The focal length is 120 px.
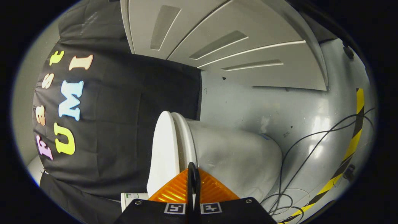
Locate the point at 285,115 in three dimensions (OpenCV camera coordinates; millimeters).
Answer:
(400, 13, 480)

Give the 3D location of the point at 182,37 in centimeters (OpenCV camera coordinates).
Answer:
(-3.5, -19.5, 23.4)

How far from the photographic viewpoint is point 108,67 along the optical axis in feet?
2.77

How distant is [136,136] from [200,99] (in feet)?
2.43

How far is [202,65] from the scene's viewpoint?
0.45m

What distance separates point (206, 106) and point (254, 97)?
1.611 ft

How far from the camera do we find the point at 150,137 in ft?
3.27

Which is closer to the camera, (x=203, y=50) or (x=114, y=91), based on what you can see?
(x=203, y=50)

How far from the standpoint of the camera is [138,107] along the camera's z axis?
3.197 feet

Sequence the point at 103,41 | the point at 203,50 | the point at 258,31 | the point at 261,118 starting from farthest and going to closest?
1. the point at 103,41
2. the point at 261,118
3. the point at 203,50
4. the point at 258,31

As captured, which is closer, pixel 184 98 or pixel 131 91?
pixel 131 91

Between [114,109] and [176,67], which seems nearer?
[114,109]

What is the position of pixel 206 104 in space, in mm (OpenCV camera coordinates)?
(65, -73, 1089)

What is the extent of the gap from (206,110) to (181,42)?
83.3 cm

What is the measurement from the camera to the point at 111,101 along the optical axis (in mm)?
859

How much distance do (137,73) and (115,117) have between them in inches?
19.24

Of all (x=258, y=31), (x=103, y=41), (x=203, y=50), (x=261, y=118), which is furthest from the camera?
(x=103, y=41)

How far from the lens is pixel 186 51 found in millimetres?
327

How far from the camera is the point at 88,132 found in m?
0.73

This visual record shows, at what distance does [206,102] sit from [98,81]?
1.00m

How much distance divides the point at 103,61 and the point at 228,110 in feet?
3.96

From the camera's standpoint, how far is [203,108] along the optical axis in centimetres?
113.6

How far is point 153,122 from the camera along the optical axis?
1.03 m
